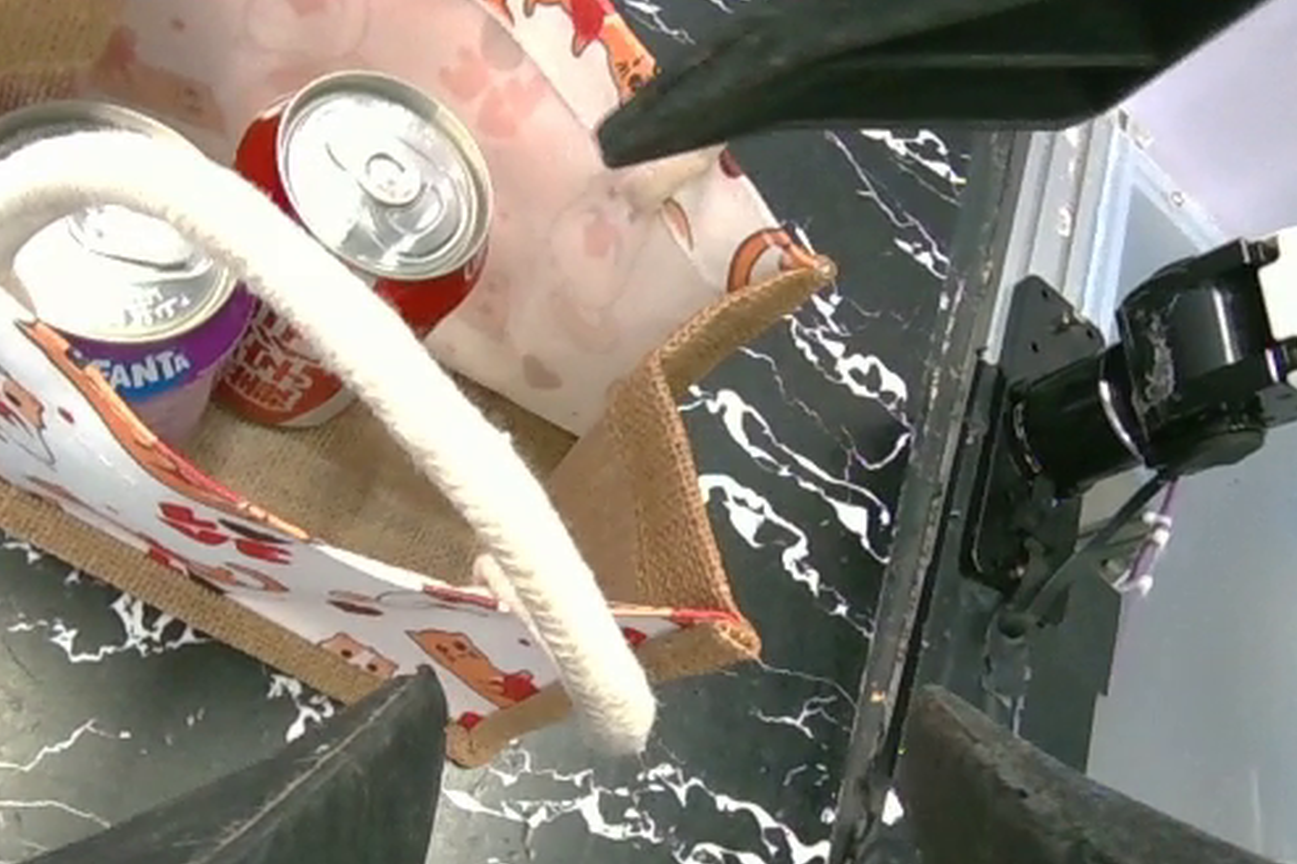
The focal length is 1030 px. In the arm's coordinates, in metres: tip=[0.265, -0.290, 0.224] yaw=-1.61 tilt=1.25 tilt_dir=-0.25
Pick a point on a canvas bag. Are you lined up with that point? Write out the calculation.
Canvas bag: at (305, 544)
Going straight down, the gripper lands at: (304, 814)
Offset right in the picture ~ -0.039 m
Offset up in the picture ~ 0.035 m
Picture right, in the arm's axes = (cos(yaw), sin(yaw)) = (cos(-1.61), sin(-1.61)) = (-0.039, -0.999)
Picture up, in the arm's axes = (-sin(yaw), cos(yaw)) = (0.999, -0.039)
Move = offset right * picture right + offset up * picture up = -0.039 * (-0.039, -0.999) + 0.035 * (0.999, -0.039) = (0.036, 0.038) m
Goal = tip + move = (0.265, -0.290) + (0.036, 0.038) = (0.301, -0.252) m
Length of the move = sqrt(0.036**2 + 0.038**2) = 0.052 m
Lined up (within 0.02 m)? 0.052 >= 0.02, so no
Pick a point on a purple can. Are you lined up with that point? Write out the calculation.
Purple can: at (153, 313)
Going straight down, the gripper lands at: (304, 814)
Offset right in the picture ~ -0.071 m
Offset up in the picture ~ 0.091 m
Picture right, in the arm's axes = (cos(yaw), sin(yaw)) = (cos(-1.61), sin(-1.61)) = (-0.039, -0.999)
Picture up, in the arm's axes = (-sin(yaw), cos(yaw)) = (0.999, -0.039)
Move = offset right * picture right + offset up * picture up = -0.071 * (-0.039, -0.999) + 0.091 * (0.999, -0.039) = (0.094, 0.067) m
Goal = tip + move = (0.265, -0.290) + (0.094, 0.067) = (0.359, -0.223) m
Length of the move = sqrt(0.094**2 + 0.067**2) = 0.115 m
Lined up (within 0.02 m)? 0.115 >= 0.02, so no
